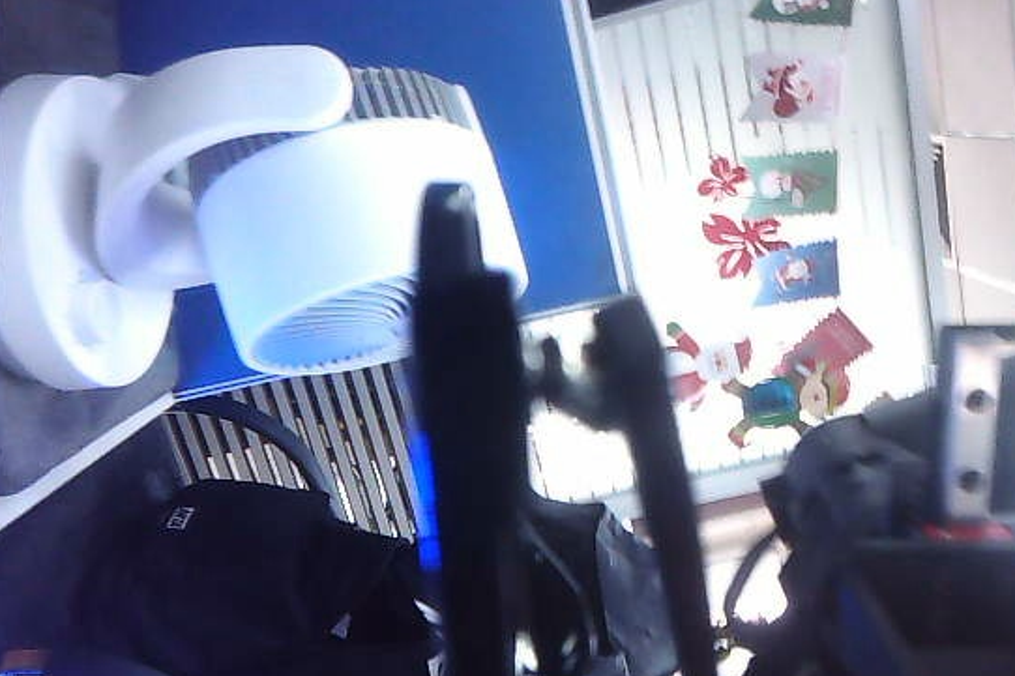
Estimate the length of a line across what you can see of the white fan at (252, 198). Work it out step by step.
Physical size ≈ 19.9 cm
Endpoints: (242, 50), (264, 371)
Size in pixels = √((264 − 242)² + (371 − 50)²) = 322 px
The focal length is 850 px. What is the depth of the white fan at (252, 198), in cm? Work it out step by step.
Depth = focal length × physical size ÷ size in pixels = 850 × 19.9 ÷ 322 = 52.5 cm
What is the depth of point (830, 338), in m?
2.162
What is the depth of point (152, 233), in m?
0.559
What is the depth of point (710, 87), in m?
2.033
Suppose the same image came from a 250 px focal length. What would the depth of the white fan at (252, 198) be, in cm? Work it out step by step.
Depth = focal length × physical size ÷ size in pixels = 250 × 19.9 ÷ 322 = 15.5 cm
